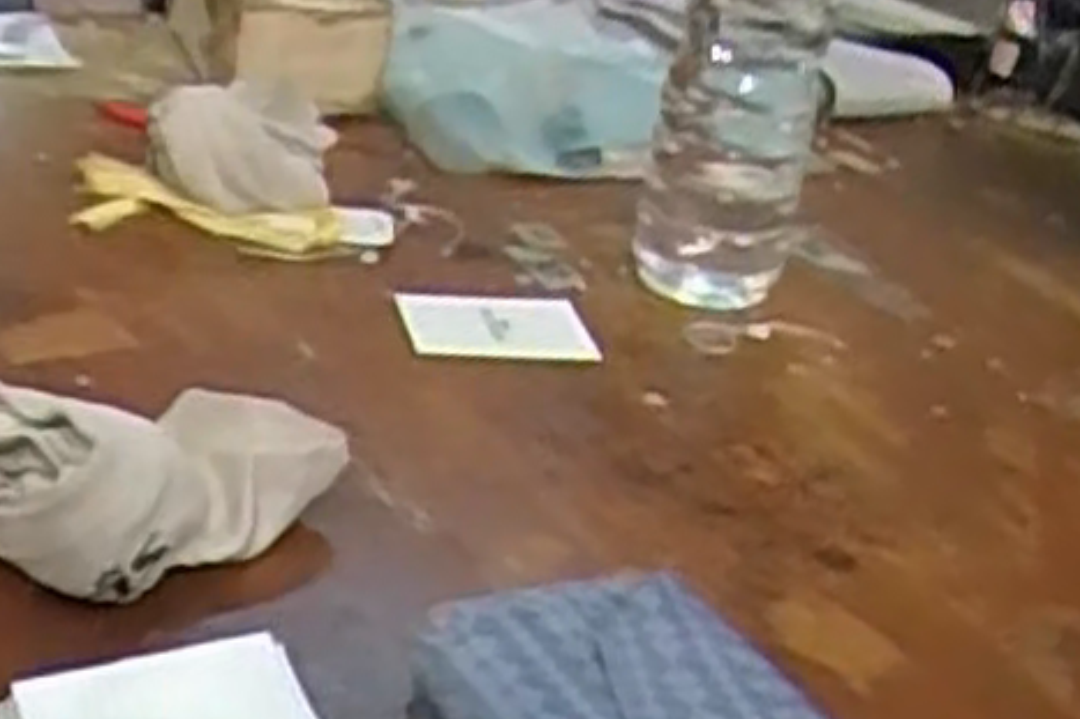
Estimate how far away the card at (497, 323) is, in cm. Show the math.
Edge pixels: (400, 323), (589, 329)
True size ≈ 9.2 cm
Apparent size = √((589 − 400)² + (329 − 323)²) = 189 px
Focal length ≈ 1690 px
Distance from the camera = focal length × true size / apparent size = 1690 × 9.2 / 189 = 82.3 cm
